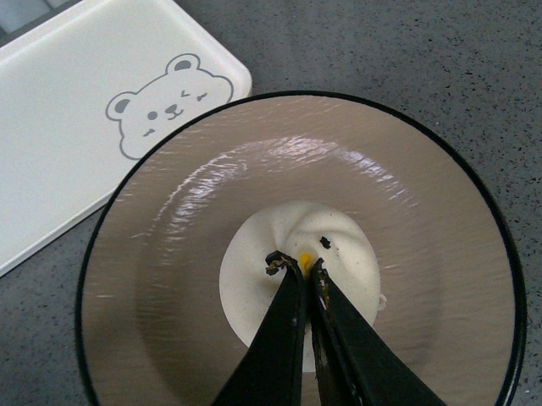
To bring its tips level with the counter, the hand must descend 11 cm.
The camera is 21 cm above the counter.
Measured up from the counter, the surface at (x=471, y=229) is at 4 cm.
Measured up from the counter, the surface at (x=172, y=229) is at 3 cm.
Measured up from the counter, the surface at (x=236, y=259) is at 10 cm.
